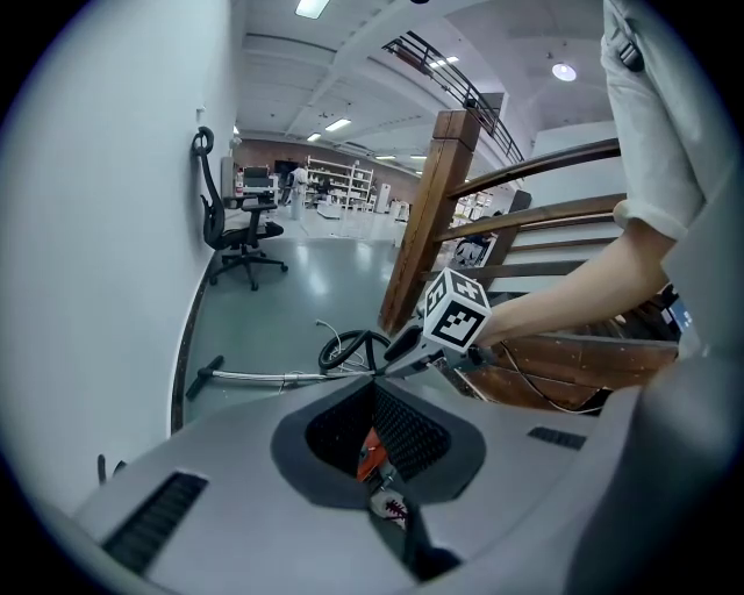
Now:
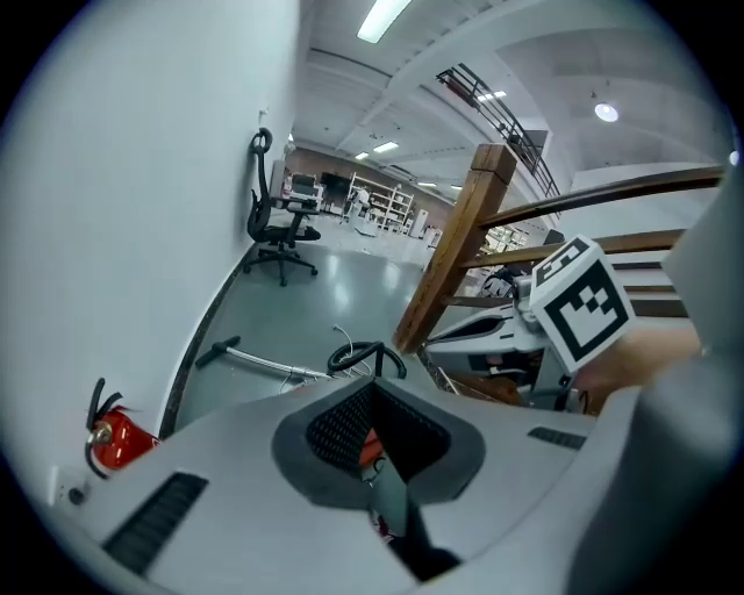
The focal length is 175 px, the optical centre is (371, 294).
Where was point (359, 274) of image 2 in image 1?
[331, 261]
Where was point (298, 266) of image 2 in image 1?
[266, 266]
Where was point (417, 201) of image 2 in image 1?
[378, 176]
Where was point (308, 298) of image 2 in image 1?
[284, 296]
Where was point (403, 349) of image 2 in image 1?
[390, 330]
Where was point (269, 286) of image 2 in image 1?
[240, 293]
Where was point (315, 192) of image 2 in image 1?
[270, 183]
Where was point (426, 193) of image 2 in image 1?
[385, 166]
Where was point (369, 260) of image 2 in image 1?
[338, 244]
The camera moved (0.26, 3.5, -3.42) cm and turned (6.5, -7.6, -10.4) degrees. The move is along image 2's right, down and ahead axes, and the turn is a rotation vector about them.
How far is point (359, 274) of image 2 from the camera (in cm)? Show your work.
Match in image 1: (331, 261)
Lens distortion: small
Corrected for the turn = (331, 261) rotated by (-6.5, 7.6, 10.4) degrees = (360, 277)
Shift in y = 277 - 274 = 3 px, too small to triangulate
Depth ~ 206.4 cm
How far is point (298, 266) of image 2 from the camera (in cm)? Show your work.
Match in image 1: (266, 266)
Lens distortion: too large to triangulate
Depth ~ 175.2 cm
